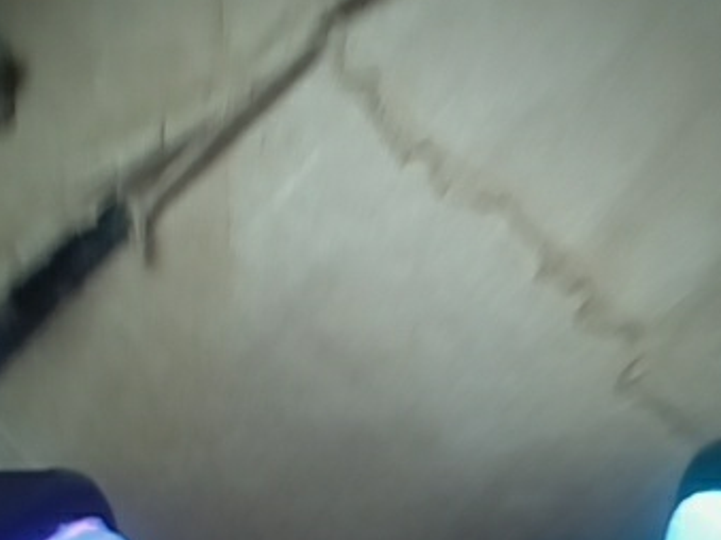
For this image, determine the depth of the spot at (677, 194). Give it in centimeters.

12.0 cm

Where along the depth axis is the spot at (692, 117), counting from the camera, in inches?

4.8 in

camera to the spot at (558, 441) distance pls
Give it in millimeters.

118 mm

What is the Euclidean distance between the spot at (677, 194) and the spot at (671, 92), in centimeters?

1.8 cm

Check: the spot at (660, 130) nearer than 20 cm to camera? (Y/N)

Y

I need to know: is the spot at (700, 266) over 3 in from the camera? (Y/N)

Y

